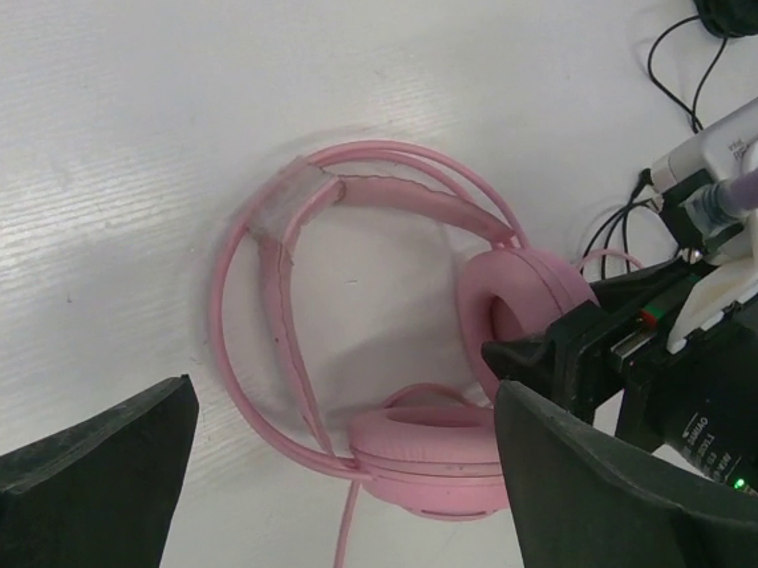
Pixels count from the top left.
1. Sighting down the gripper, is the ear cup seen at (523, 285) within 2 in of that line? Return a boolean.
false
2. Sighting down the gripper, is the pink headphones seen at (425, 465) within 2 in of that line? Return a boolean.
false
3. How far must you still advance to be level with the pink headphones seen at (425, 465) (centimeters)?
4.0 cm
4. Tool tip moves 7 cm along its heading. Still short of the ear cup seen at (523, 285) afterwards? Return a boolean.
true
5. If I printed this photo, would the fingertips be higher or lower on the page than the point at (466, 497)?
higher
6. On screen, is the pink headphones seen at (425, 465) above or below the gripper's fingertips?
below
